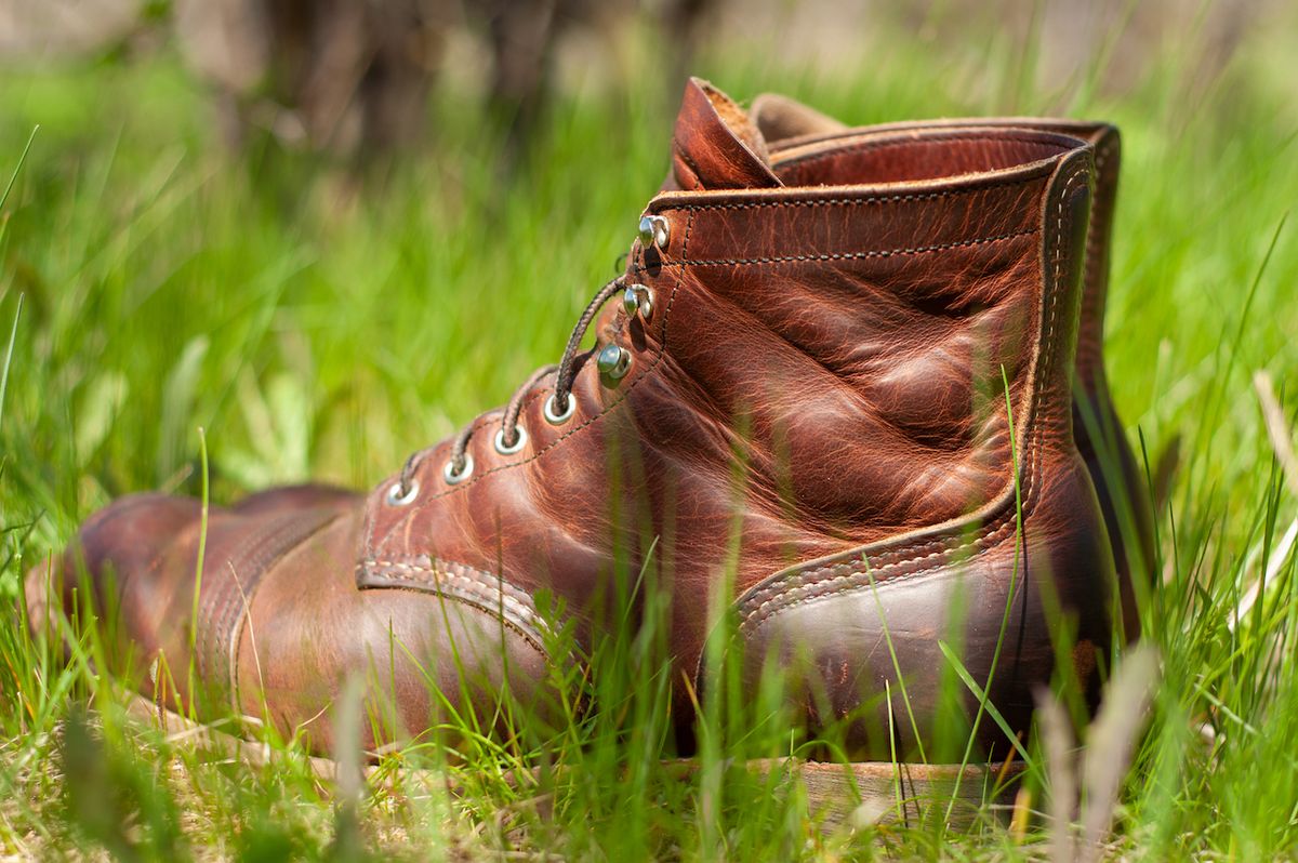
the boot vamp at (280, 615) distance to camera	19.7 inches
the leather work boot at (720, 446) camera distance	18.4 inches
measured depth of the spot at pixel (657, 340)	18.5 inches
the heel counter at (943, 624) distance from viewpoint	17.8 inches
